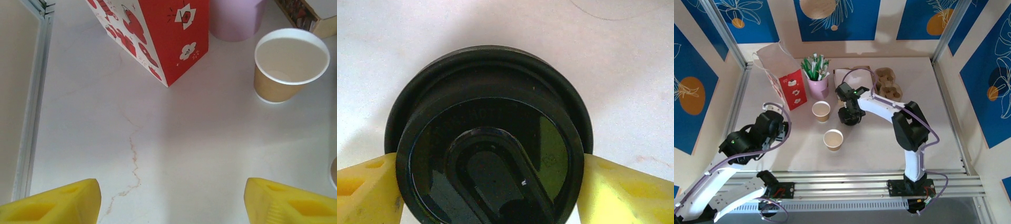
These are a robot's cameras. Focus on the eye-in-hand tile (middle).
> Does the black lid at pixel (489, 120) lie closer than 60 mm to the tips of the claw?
yes
